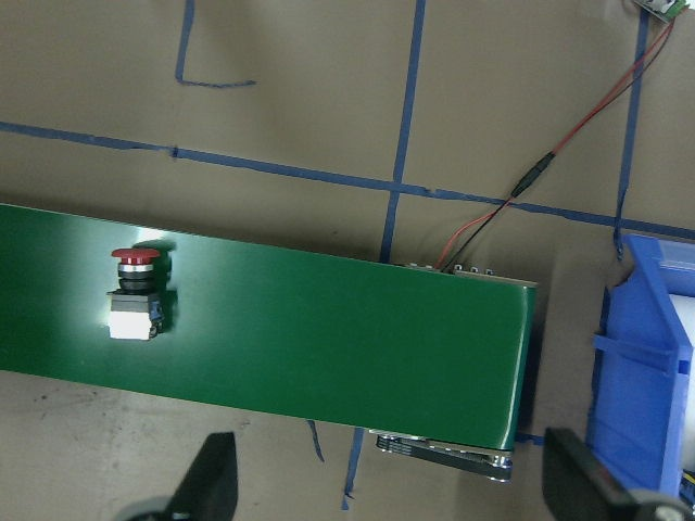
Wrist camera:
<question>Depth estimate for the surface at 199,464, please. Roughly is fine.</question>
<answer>Estimated at 5 inches.</answer>
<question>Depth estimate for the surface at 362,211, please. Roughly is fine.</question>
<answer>Estimated at 21 inches.</answer>
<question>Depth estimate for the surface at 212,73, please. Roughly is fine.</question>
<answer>Estimated at 21 inches.</answer>
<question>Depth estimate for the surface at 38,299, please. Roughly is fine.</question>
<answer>Estimated at 18 inches.</answer>
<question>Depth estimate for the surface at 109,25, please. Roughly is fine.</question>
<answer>Estimated at 21 inches.</answer>
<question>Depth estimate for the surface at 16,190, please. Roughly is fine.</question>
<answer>Estimated at 21 inches.</answer>
